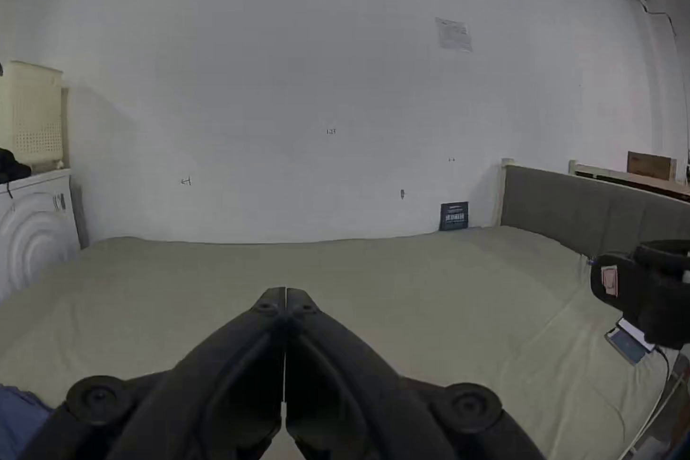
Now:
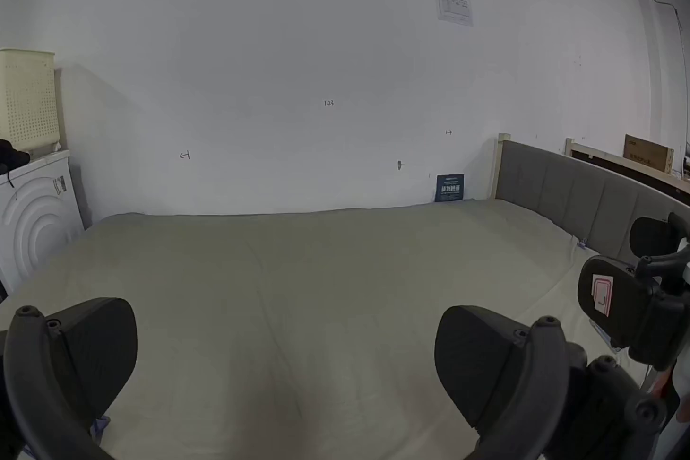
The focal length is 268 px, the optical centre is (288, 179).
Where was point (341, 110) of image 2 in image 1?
[343, 139]
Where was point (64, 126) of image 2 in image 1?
[68, 145]
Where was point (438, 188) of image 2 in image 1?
[443, 217]
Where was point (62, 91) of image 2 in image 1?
[68, 110]
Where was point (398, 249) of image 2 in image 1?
[402, 278]
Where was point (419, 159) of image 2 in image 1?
[422, 187]
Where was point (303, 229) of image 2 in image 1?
[304, 258]
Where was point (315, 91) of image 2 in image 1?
[317, 119]
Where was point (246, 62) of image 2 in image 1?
[250, 90]
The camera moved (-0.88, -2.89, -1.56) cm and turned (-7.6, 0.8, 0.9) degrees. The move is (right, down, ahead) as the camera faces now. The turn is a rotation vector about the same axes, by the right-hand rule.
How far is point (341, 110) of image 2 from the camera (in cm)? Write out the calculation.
Match in image 1: (343, 139)
Lens distortion: small
Without the rotation = (343, 139) rotated by (7.6, -0.8, -0.9) degrees = (340, 101)
Parallax in y = 101 - 110 = -9 px, too small to triangulate
Depth by eye ≈ 112.2 cm
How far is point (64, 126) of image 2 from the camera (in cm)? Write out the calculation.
Match in image 1: (68, 145)
Lens distortion: too large to triangulate
Depth by eye ≈ 107.2 cm
